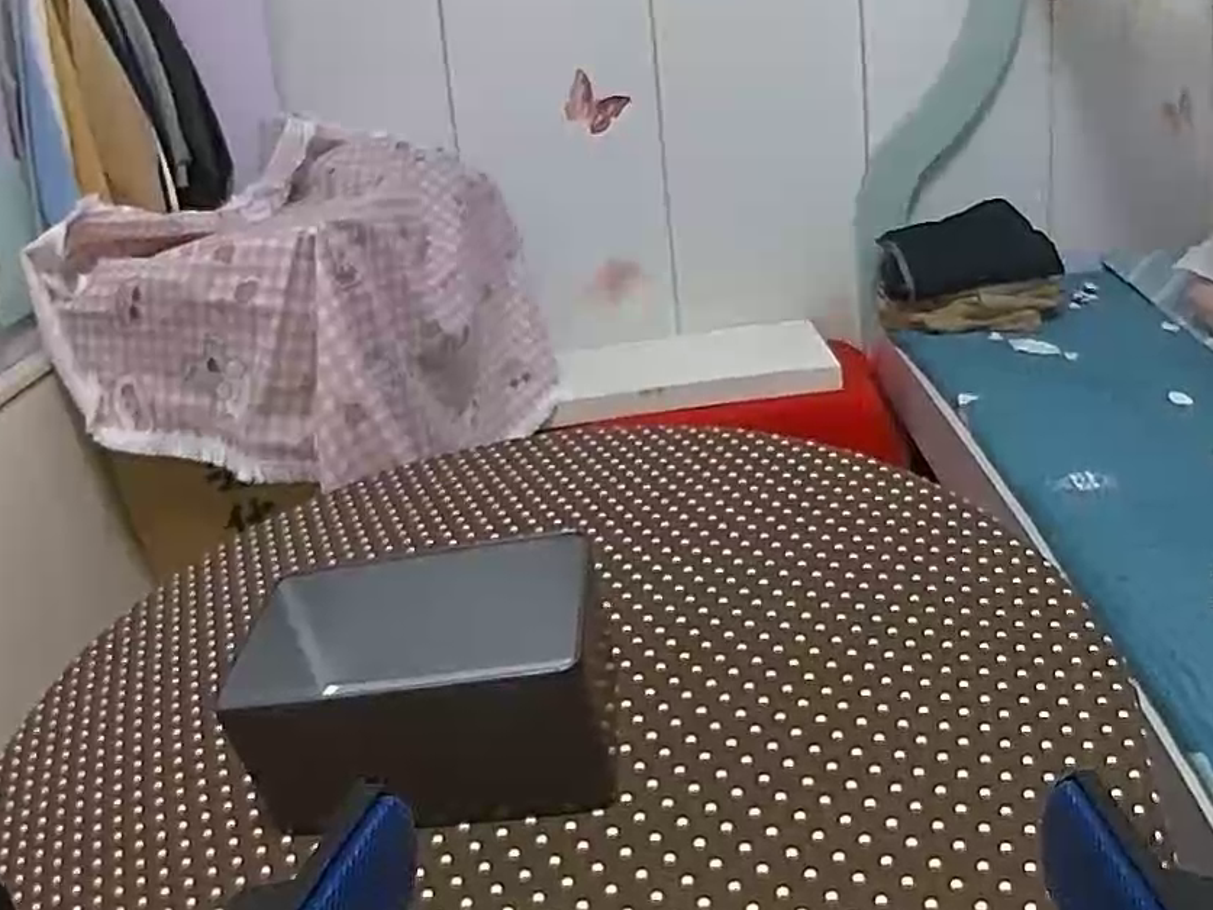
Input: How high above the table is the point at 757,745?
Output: The point at 757,745 is 0.0 centimeters above the table.
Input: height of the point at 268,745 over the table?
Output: Relative to the table, the height of the point at 268,745 is 4.9 centimeters.
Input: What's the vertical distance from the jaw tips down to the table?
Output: The fingertips are 14.6 centimeters off the table.
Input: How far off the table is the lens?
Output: The lens's height over the table is 24.6 centimeters.
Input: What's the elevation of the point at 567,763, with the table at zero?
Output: The point at 567,763 is 2.5 centimeters above the table.
